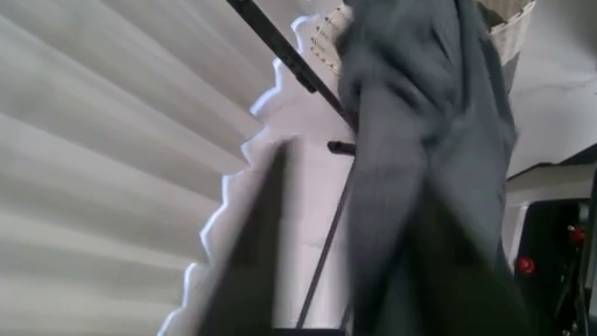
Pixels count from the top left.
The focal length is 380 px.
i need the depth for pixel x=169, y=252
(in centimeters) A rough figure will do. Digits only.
140
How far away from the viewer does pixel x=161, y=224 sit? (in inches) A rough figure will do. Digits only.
54
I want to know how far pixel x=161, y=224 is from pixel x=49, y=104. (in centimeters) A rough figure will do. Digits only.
54
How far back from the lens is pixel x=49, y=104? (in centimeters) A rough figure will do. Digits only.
101
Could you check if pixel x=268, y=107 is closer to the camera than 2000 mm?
yes
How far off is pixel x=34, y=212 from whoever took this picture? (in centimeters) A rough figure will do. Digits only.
103
